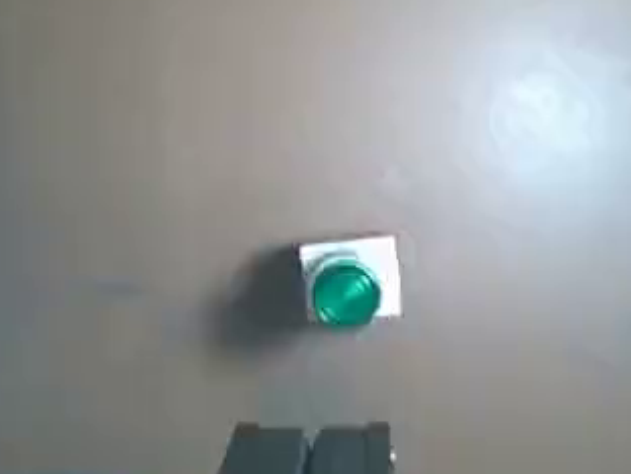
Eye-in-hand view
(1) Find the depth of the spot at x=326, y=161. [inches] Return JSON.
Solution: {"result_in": 13.4}
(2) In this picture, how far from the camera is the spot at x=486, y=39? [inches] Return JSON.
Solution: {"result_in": 12.9}
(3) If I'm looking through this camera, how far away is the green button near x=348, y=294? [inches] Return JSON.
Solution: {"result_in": 10.5}
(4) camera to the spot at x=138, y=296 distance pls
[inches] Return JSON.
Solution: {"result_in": 14.0}
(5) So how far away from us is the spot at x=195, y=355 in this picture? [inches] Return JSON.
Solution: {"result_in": 14.1}
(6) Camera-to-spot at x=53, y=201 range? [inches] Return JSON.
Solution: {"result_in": 13.9}
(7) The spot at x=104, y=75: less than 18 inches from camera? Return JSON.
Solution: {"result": true}
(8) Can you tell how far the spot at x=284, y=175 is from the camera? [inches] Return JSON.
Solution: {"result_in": 13.5}
